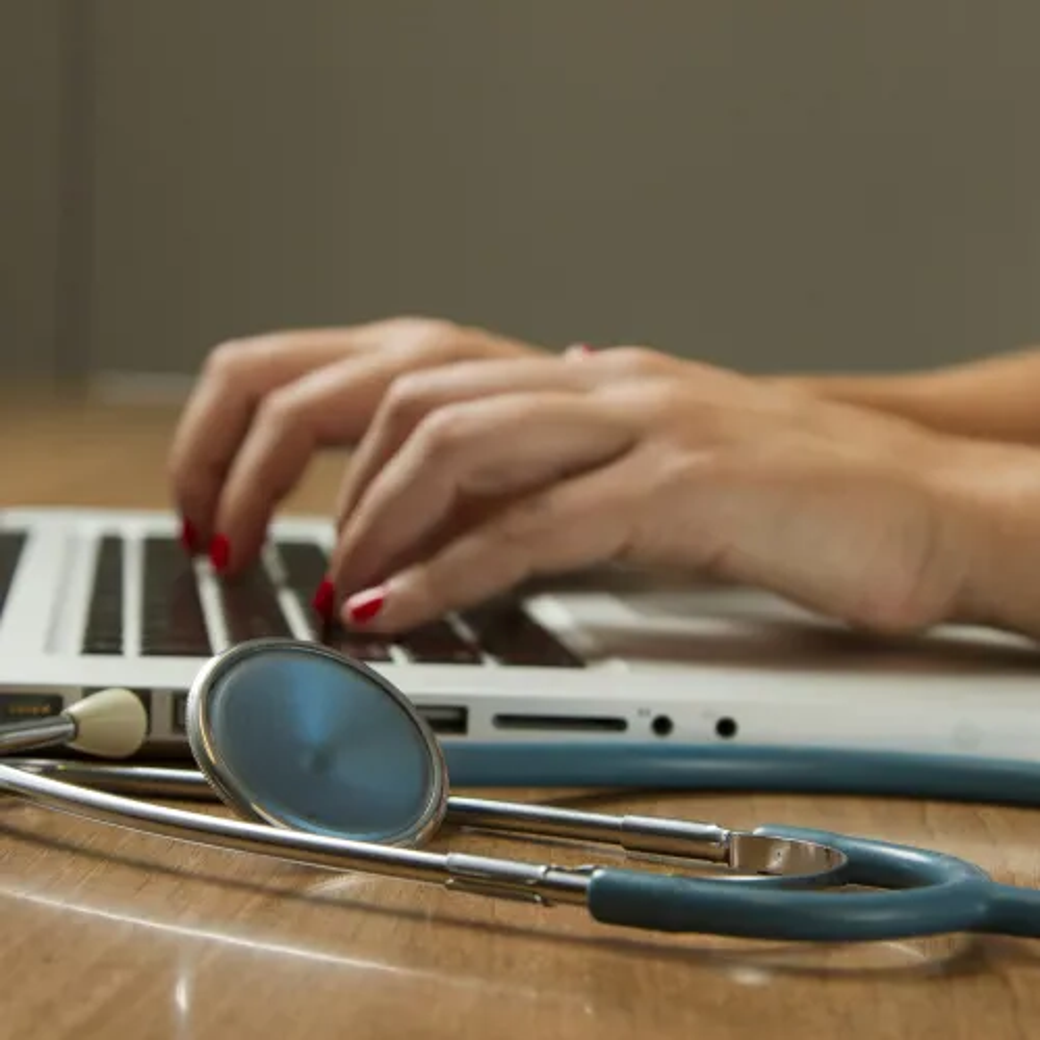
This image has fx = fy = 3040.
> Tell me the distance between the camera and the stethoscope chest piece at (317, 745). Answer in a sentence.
The depth is 19.6 in.
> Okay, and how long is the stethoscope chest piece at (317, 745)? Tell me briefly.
Estimated 1.8 in.
